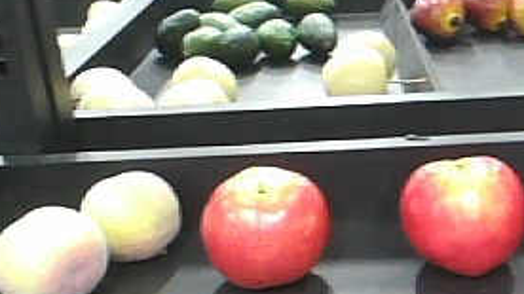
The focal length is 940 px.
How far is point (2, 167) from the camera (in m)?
0.829
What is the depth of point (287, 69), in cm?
128.7
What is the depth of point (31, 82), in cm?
83.7
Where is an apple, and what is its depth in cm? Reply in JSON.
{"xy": [264, 220], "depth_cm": 69.2}
